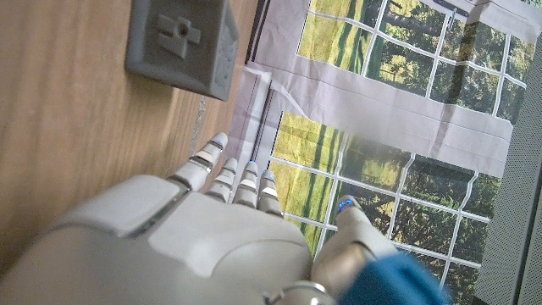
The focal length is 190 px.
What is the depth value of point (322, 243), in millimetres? 530 millimetres.
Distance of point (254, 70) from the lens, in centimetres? 52.0 centimetres.
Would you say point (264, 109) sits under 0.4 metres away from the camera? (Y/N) N.
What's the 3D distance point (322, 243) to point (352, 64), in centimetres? 46.6 centimetres.
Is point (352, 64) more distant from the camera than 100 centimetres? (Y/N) N.
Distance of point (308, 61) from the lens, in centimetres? 52.0 centimetres.
